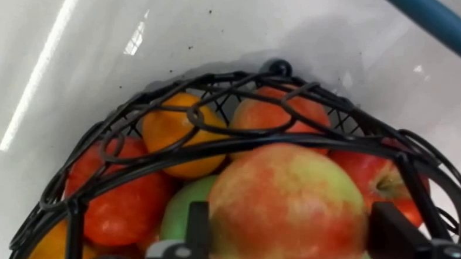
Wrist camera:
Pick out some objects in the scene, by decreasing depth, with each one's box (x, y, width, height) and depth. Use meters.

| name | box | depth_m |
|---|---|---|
| red apple | [65, 137, 109, 109] | 0.258 |
| red apple | [329, 151, 94, 76] | 0.249 |
| green apple | [159, 175, 58, 65] | 0.246 |
| orange fruit | [142, 93, 84, 86] | 0.239 |
| red apple | [230, 86, 100, 73] | 0.232 |

